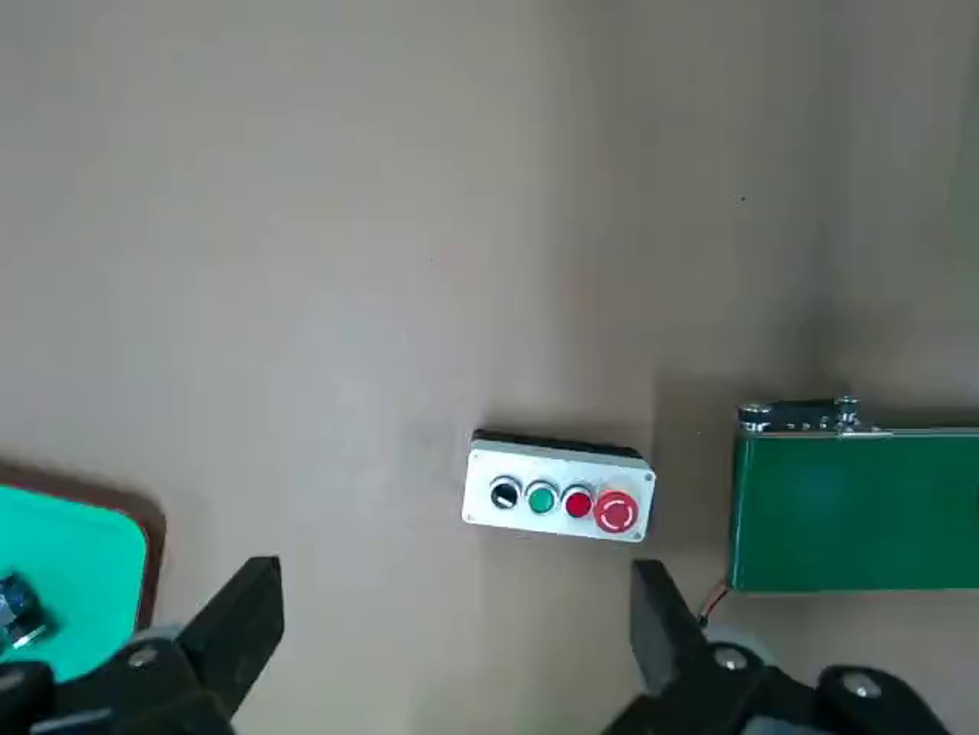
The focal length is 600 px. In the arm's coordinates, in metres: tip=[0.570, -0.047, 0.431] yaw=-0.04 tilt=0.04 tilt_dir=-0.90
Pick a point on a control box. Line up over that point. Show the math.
Control box: at (528, 483)
Going straight down, the gripper lands at: (479, 359)
Gap right in the image ≈ 0.043 m
Gap up in the image ≈ -0.104 m
Image right, in the arm's axes = (cos(yaw), sin(yaw)) = (cos(-0.04), sin(-0.04)) = (0.999, -0.040)
Image up, in the arm's axes = (-sin(yaw), cos(yaw)) = (0.040, 0.999)
Move = gap right * image right + gap up * image up = 0.043 * (0.999, -0.040) + (-0.104) * (0.040, 0.999) = (0.039, -0.106) m
Goal = tip + move = (0.570, -0.047) + (0.039, -0.106) = (0.609, -0.153) m
Length of the move = sqrt(0.039^2 + (-0.106)^2) = 0.113 m
Lined up to begin with (within 0.02 m)? 0.113 >= 0.02, so no
